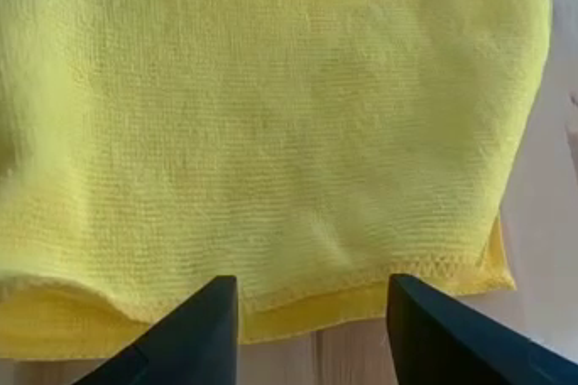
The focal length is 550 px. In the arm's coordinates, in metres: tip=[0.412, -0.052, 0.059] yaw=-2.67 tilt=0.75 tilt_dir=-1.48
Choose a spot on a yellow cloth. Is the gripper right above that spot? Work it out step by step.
Yellow cloth: at (250, 86)
Spot straight below the gripper: (228, 329)
Gap right in the picture ~ 0.003 m
Gap up in the picture ~ 0.081 m
Picture right, in the arm's axes = (cos(yaw), sin(yaw)) = (cos(-2.67), sin(-2.67)) = (-0.891, -0.454)
Picture up, in the arm's axes = (-sin(yaw), cos(yaw)) = (0.454, -0.891)
Move = gap right * picture right + gap up * picture up = 0.003 * (-0.891, -0.454) + 0.081 * (0.454, -0.891) = (0.034, -0.074) m
Goal = tip + move = (0.412, -0.052) + (0.034, -0.074) = (0.446, -0.126) m
Length of the move = sqrt(0.034**2 + (-0.074)**2) = 0.081 m
Lined up (within 0.02 m)? 0.081 >= 0.02, so no
